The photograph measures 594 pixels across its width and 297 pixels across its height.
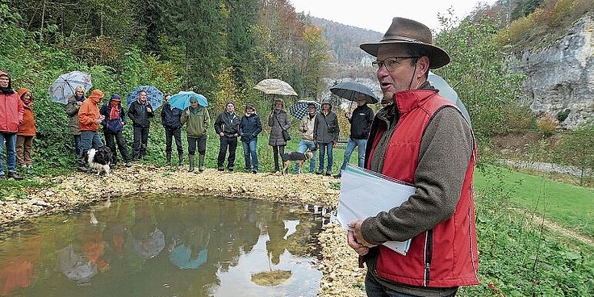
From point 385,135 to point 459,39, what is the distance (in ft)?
22.8

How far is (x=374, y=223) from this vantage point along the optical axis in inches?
65.3

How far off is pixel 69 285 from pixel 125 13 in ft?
58.7

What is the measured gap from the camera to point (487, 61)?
312 inches

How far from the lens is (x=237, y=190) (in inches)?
356

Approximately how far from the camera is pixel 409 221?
5.07 ft

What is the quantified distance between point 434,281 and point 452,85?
6858mm

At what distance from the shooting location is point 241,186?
9.15 metres

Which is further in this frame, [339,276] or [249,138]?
[249,138]

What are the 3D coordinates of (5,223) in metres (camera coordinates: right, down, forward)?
(-4.35, 1.13, 6.09)

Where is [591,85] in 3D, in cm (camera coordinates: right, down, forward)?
(2443, -519, 3405)

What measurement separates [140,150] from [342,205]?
404 inches

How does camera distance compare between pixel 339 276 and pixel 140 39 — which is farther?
pixel 140 39

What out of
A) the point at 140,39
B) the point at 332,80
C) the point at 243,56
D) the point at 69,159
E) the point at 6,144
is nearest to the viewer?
the point at 6,144

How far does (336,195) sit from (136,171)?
4902 mm

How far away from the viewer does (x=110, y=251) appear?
208 inches

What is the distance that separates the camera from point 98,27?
18.4 metres

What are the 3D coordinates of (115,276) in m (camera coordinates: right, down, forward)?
(-2.00, 1.42, 4.52)

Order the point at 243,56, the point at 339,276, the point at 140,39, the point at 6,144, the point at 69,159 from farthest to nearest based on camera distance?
1. the point at 243,56
2. the point at 140,39
3. the point at 69,159
4. the point at 6,144
5. the point at 339,276

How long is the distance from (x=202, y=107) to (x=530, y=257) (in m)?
7.94

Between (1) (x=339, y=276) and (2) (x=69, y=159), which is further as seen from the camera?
(2) (x=69, y=159)

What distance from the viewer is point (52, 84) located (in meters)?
9.46

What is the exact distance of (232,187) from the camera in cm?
910
